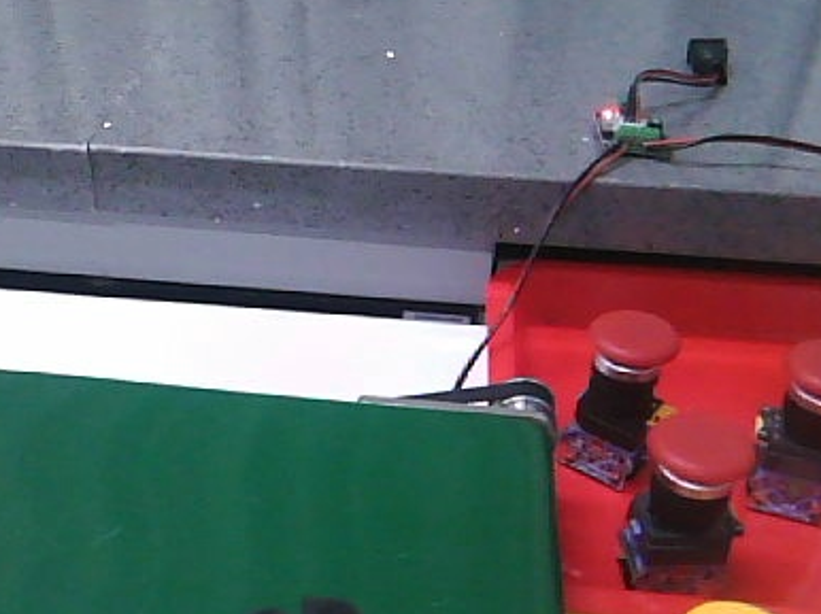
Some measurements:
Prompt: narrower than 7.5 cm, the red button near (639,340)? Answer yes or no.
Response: yes

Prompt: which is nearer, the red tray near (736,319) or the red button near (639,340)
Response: The closer one is the red button.

